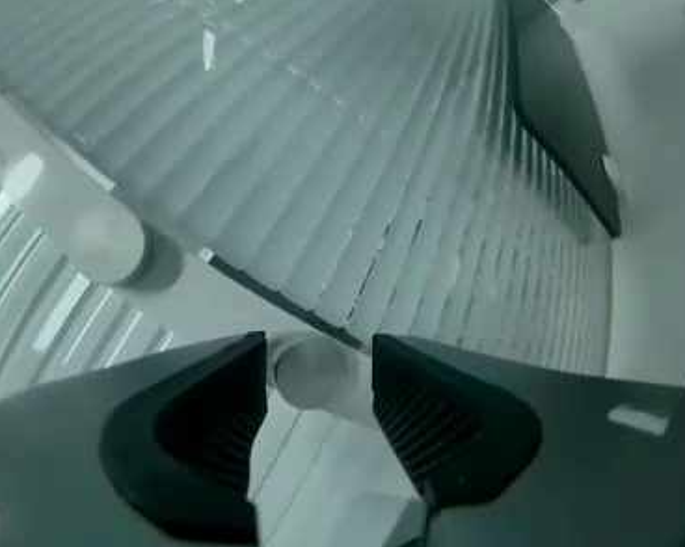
1. At what distance from the camera does the spot at x=268, y=84 appear?
Options: 8 centimeters | 15 centimeters | 2 centimeters | 4 centimeters
15 centimeters
2. Give me the depth of the spot at x=241, y=34.
Options: 30 centimeters | 7 centimeters | 3 centimeters | 14 centimeters
14 centimeters
3. Looking at this photo, what's the depth of the spot at x=421, y=252?
Options: 9 centimeters | 34 centimeters | 65 centimeters | 18 centimeters
18 centimeters
4. Where along the depth axis is the spot at x=289, y=149, counting from the camera?
Options: 15 centimeters | 29 centimeters
15 centimeters
5. From the camera, how far is the spot at x=133, y=350?
Options: 50 centimeters | 25 centimeters | 12 centimeters
12 centimeters
6. Is the spot at x=581, y=233 located more distant from the camera compared to the spot at x=386, y=265?
Options: No | Yes
Yes
